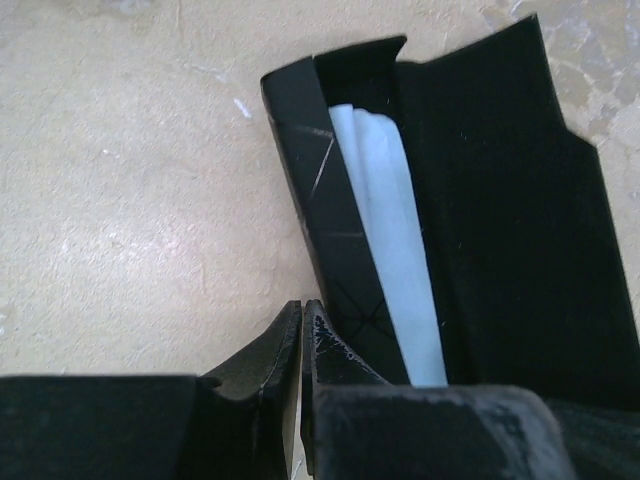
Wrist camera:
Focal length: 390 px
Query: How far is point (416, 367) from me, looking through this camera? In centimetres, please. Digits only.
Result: 15.6
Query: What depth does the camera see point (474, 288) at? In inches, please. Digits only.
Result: 6.2
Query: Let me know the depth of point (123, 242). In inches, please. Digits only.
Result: 5.8
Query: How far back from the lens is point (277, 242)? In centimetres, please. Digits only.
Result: 15.6
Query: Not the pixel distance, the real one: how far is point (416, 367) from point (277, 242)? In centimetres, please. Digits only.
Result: 7.5
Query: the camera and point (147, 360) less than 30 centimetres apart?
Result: Yes.
